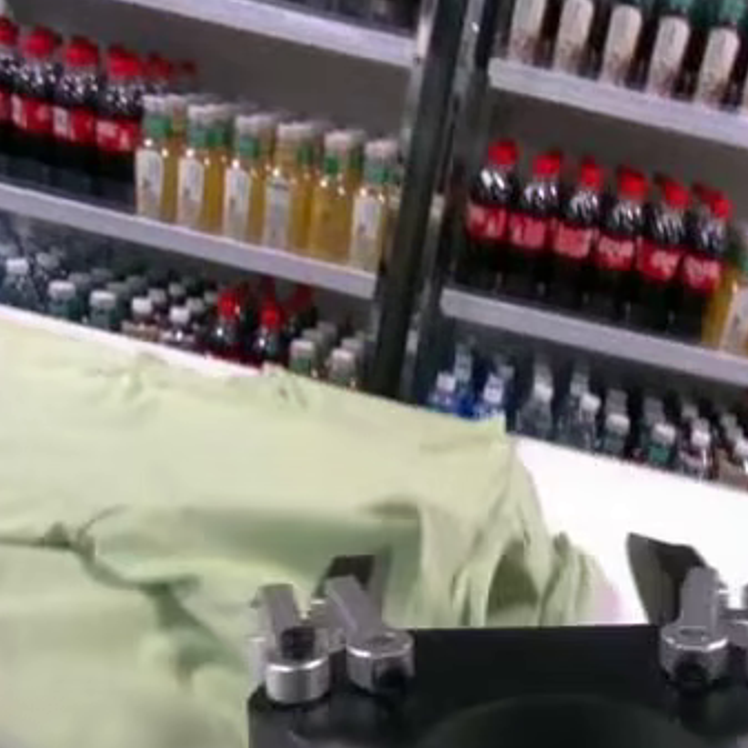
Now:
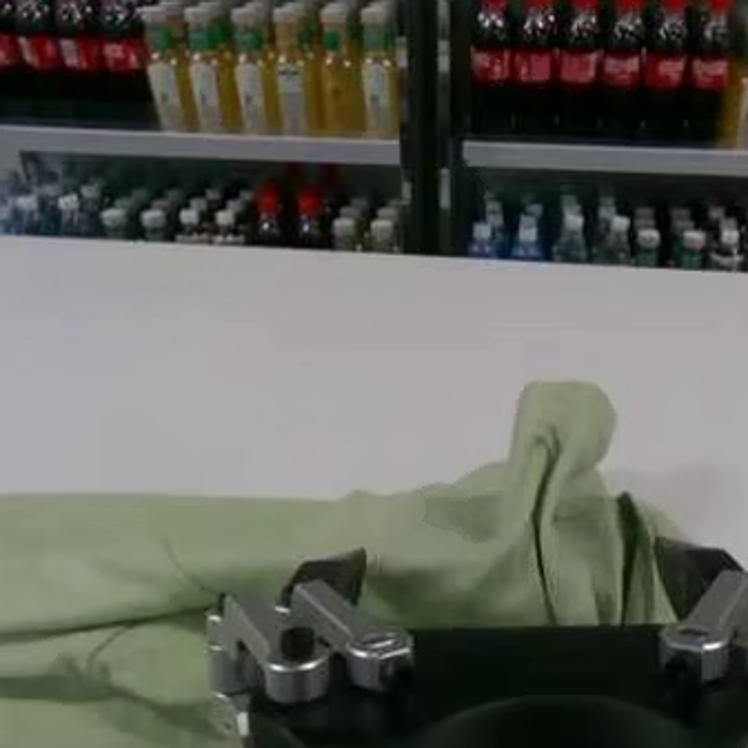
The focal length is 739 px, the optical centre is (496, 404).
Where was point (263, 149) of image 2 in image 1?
[236, 255]
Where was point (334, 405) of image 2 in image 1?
[160, 566]
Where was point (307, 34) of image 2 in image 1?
[308, 154]
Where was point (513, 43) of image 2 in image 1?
[512, 205]
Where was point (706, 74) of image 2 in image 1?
[698, 273]
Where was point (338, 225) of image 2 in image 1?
[297, 346]
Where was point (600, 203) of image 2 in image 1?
[573, 378]
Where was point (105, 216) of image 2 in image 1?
[53, 287]
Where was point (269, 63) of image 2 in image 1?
[263, 173]
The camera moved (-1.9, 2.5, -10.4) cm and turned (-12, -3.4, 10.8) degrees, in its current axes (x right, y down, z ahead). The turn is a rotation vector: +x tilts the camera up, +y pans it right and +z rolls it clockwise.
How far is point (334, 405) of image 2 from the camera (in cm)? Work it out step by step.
Match in image 1: (160, 566)
Lens distortion: small
Corrected for the turn = (160, 566) rotated by (12, 3.4, -10.8) degrees = (241, 460)
Shift in x = 241 - 334 = -93 px
Pixels from centre = 241 - 496 = -255 px
Depth = (focal length × move right - pixels from centre × move ahead) / shift = (739 × (-1.9) - (-255) × (-10.4)) / (-93) = (-1404.1 - 2652) / (-93) = -4056.1 / (-93) = 43.6 cm
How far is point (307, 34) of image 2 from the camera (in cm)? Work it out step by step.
Match in image 1: (308, 154)
Lens distortion: small
Corrected for the turn = (308, 154) rotated by (12, 3.4, -10.8) degrees = (277, 13)
Shift in x = 277 - 307 = -30 px
Pixels from centre = 277 - 496 = -219 px
Depth = (focal length × move right - pixels from centre × move ahead) / shift = (739 × (-1.9) - (-219) × (-10.4)) / (-30) = (-1404.1 - 2277.6) / (-30) = -3681.7 / (-30) = 122.7 cm
